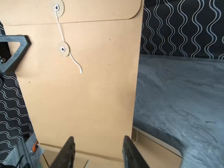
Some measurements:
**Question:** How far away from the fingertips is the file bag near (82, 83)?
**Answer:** Close to 121 mm.

